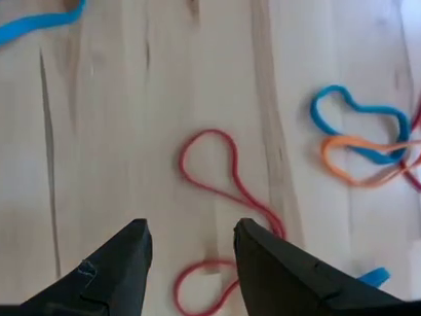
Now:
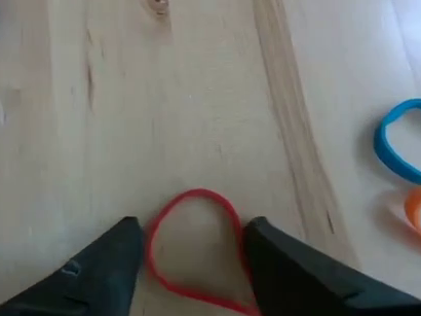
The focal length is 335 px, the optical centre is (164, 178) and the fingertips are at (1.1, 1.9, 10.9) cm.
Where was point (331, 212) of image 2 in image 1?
[281, 147]
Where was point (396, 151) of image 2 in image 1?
[321, 115]
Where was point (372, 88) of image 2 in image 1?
[314, 77]
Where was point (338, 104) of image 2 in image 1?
[294, 86]
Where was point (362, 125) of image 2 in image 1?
[305, 98]
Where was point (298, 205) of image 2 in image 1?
[264, 140]
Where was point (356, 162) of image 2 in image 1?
[299, 120]
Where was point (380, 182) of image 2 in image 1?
[310, 132]
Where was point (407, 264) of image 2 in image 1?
[317, 180]
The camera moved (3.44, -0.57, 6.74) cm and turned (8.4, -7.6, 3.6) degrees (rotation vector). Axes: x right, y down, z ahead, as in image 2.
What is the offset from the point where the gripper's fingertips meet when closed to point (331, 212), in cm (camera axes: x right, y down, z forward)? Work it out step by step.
Match in image 1: (281, 147)
Lens distortion: small
With the camera's turn undone = (281, 147) rotated by (-8.4, 7.6, -3.6) degrees = (332, 187)
Parallax in y = 187 - 212 = -25 px
Pixels from centre = 187 - 178 = 9 px
Depth = (focal length · move down - pixels from centre · move ahead) / parallax = (335 · (-0.57) - 9 · 6.74) / (-25) = (-190.95 - 60.66) / (-25) = -251.61 / (-25) = 10.1 cm
Right of the camera = (x - centre x) · depth / focal length = (331 - 164) · 10.1 / 335 = 5.0 cm
Down from the camera = (y - centre y) · depth / focal length = (212 - 178) · 10.1 / 335 = 1.0 cm
Offset = (right, down, depth) - fingertips = (5.0, 1.0, 10.1) - (1.1, 1.9, 10.9) = (3.9, -0.9, -0.8) cm
Is that point where the fingertips would close? maybe
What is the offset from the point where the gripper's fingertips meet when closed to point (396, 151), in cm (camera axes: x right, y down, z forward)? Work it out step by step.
Match in image 1: (321, 115)
Lens distortion: small
With the camera's turn undone = (321, 115) rotated by (-8.4, 7.6, -3.6) degrees = (372, 150)
Parallax in x = 372 - 396 = -24 px
Pixels from centre = 372 - 164 = 208 px
Depth = (focal length · move right - pixels from centre · move ahead) / parallax = (335 · 3.44 - 208 · 6.74) / (-24) = (1152.4 - 1401.92) / (-24) = -249.52 / (-24) = 10.4 cm
Right of the camera = (x - centre x) · depth / focal length = (396 - 164) · 10.4 / 335 = 7.2 cm
Down from the camera = (y - centre y) · depth / focal length = (151 - 178) · 10.4 / 335 = -0.8 cm
Offset = (right, down, depth) - fingertips = (7.2, -0.8, 10.4) - (1.1, 1.9, 10.9) = (6.1, -2.7, -0.5) cm
Is that point where the fingertips would close? no
